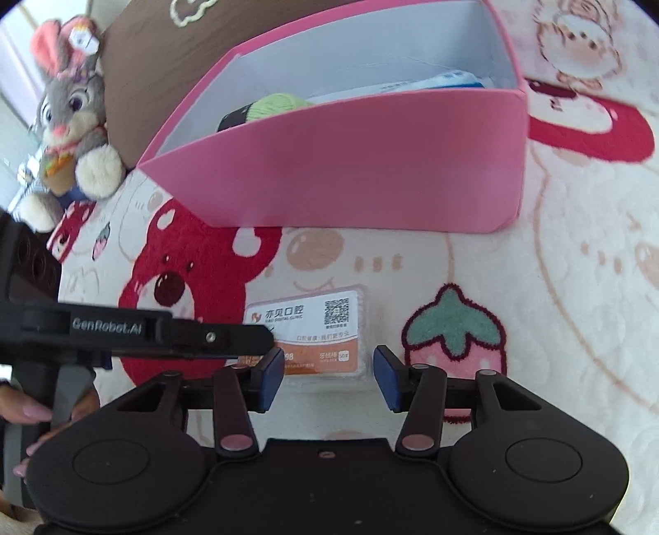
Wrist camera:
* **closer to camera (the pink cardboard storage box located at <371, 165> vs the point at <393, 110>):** point at <393, 110>
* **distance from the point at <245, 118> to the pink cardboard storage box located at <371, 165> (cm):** 14.5
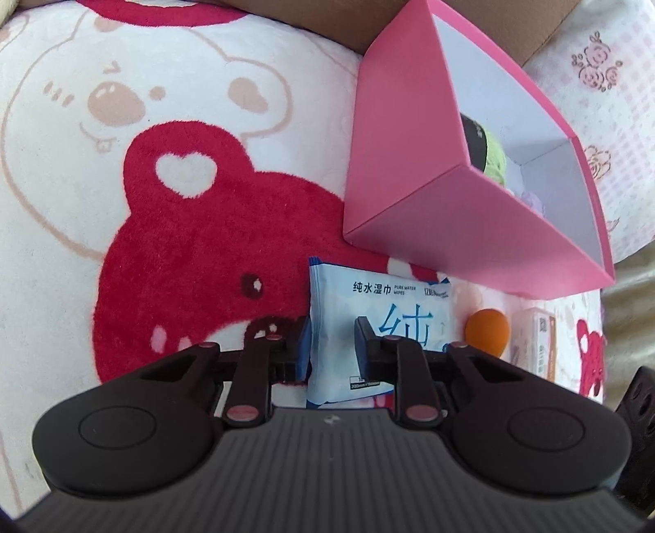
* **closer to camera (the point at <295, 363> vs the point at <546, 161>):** point at <295, 363>
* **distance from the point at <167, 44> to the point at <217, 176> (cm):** 13.5
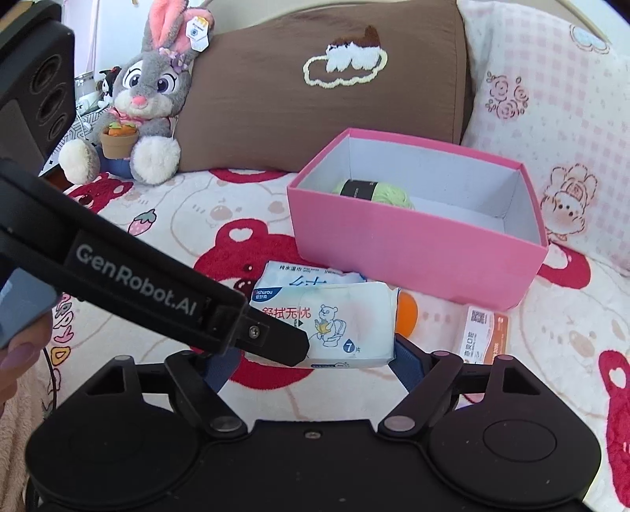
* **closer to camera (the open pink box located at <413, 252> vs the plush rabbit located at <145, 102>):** open pink box
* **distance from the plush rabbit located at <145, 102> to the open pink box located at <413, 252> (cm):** 63.0
